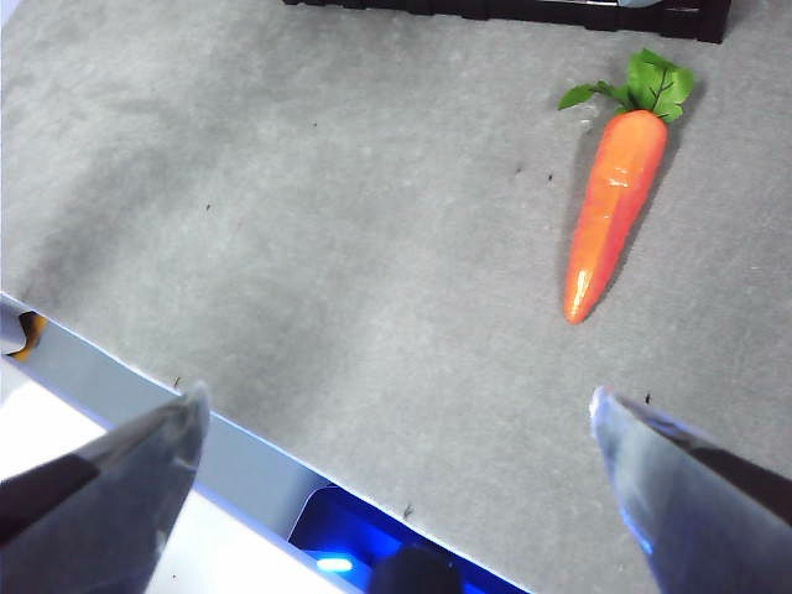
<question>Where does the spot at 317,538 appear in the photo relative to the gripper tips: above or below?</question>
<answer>Below.</answer>
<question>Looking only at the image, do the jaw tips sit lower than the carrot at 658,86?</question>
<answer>Yes.</answer>
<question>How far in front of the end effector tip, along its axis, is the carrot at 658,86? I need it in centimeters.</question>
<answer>27.3 centimetres.</answer>
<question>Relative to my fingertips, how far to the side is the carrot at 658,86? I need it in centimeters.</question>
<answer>16.5 centimetres to the right.</answer>
